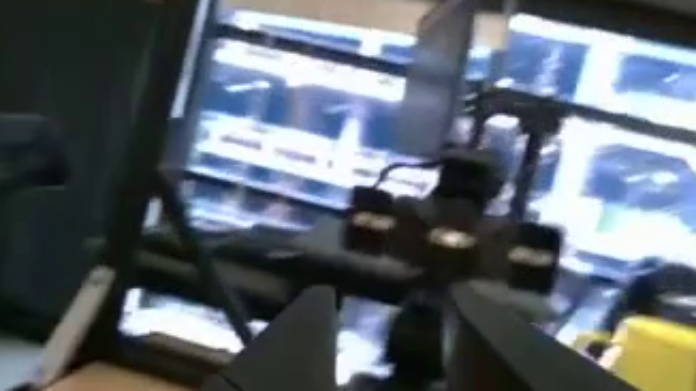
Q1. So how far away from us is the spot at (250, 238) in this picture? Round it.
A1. 53 inches from the camera.

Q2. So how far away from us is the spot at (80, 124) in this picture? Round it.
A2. 120 inches from the camera.

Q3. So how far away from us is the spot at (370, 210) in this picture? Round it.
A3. 24 inches from the camera.

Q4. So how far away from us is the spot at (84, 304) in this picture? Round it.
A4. 30 inches from the camera.

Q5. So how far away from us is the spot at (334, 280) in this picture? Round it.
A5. 43 inches from the camera.

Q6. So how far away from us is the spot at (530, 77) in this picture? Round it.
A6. 143 inches from the camera.

